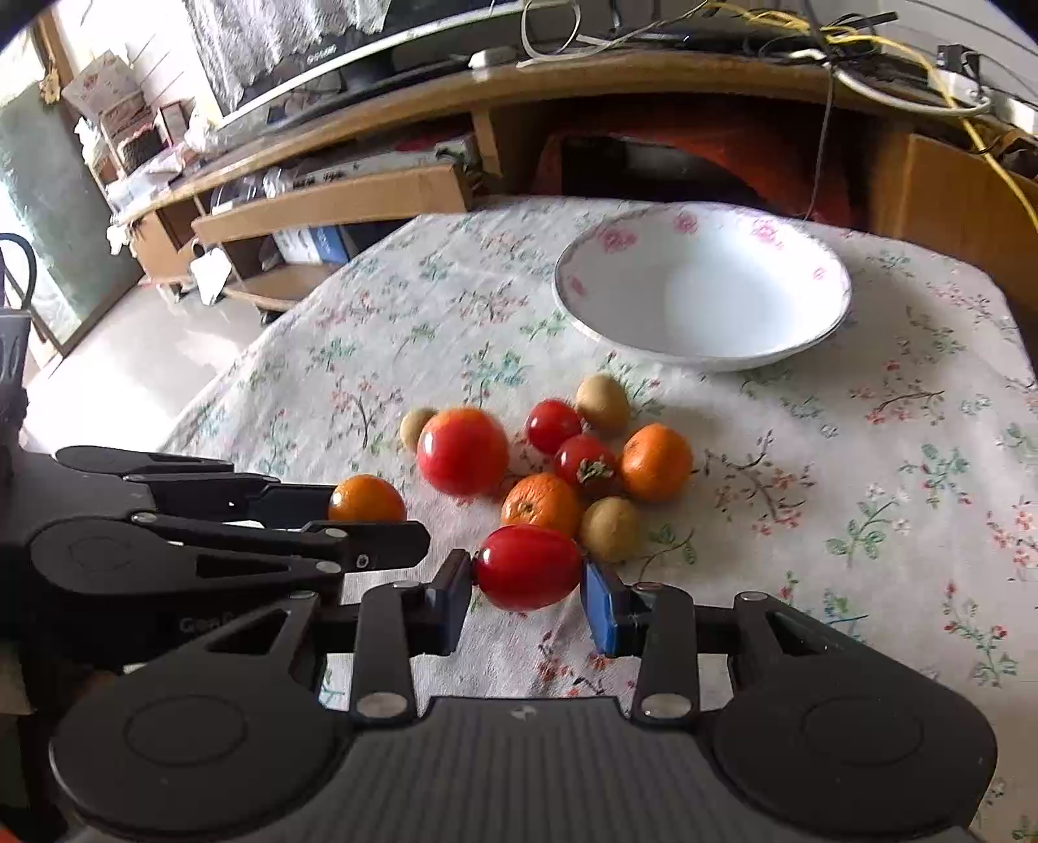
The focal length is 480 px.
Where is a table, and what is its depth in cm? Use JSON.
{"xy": [876, 454], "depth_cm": 18.5}
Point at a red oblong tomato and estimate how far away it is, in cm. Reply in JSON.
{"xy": [529, 568], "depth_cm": 12.9}
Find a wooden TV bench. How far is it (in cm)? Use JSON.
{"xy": [584, 78], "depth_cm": 31.8}
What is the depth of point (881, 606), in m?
0.144
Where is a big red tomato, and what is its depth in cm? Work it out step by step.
Location: (462, 449)
Opposite edges: (416, 453), (510, 453)
Size in the image = 510 - 416 = 94 px
Actual size ≈ 4.2 cm
Distance from the camera = focal length * actual size / size in the image = 480 * 4.2 / 94 = 21.4 cm
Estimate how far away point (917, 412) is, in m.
0.189
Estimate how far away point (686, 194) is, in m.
0.432
